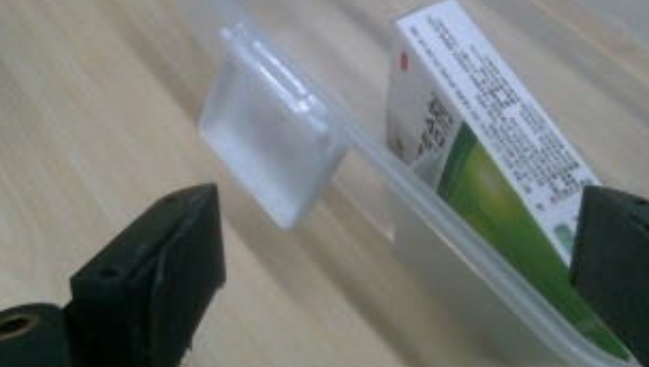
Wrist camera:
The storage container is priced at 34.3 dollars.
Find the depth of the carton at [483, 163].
~159 mm
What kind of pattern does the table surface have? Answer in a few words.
Light wood grain
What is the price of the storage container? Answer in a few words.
34.3 dollars
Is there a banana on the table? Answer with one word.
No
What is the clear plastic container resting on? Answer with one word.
Table
